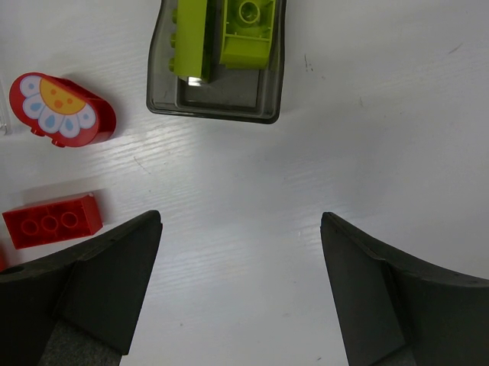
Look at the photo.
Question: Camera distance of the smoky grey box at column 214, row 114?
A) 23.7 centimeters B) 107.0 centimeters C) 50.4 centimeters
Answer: A)

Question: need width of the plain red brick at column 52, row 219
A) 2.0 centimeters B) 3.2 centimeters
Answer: B)

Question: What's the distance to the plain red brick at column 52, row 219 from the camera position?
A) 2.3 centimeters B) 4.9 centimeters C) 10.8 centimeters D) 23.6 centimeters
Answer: D)

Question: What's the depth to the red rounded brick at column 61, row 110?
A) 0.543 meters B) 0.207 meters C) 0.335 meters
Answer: B)

